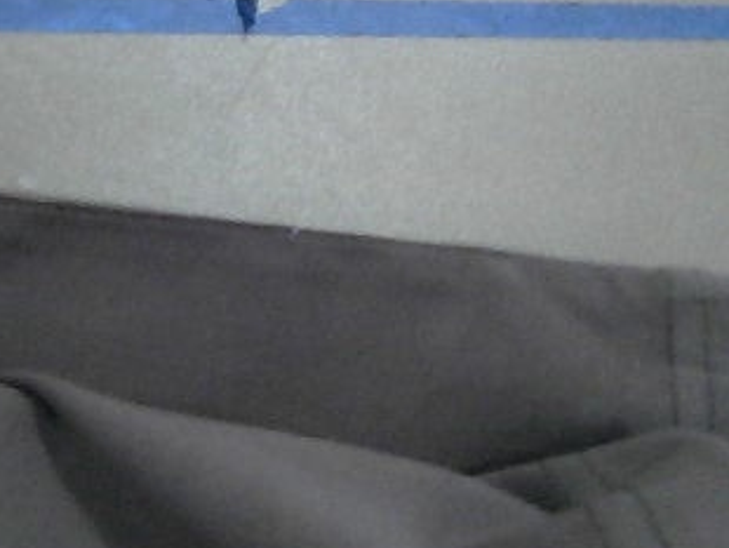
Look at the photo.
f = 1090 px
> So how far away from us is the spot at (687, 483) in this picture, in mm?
192 millimeters.
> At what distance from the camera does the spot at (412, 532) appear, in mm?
It's roughly 187 millimeters from the lens.
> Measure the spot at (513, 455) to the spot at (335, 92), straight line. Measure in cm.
I get 8.3 centimeters.
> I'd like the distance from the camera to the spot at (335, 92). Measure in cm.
Depth: 23.1 centimeters.
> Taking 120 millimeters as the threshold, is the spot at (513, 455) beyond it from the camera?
Yes
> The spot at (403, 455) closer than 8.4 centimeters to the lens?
No
